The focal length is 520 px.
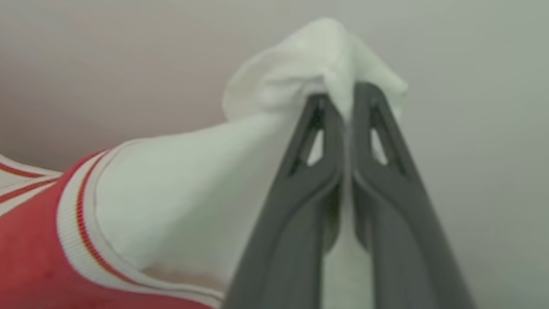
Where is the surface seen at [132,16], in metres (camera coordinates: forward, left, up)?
(0.276, 0.077, 0.075)

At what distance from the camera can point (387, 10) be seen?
238mm

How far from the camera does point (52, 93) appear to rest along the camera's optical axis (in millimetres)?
332

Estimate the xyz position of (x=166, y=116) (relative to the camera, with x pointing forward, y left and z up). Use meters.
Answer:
(0.322, 0.065, 0.024)

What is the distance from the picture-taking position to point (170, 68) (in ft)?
0.969

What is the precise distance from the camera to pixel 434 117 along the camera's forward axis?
0.907 feet

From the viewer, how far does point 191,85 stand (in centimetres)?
30.1

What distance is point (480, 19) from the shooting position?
0.753ft

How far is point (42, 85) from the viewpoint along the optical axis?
0.329 m

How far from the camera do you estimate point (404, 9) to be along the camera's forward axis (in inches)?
9.29

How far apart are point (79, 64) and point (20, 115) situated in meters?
0.072

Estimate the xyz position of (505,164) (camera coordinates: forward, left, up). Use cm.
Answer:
(28.3, -13.2, -0.6)

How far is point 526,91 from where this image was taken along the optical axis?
250 mm
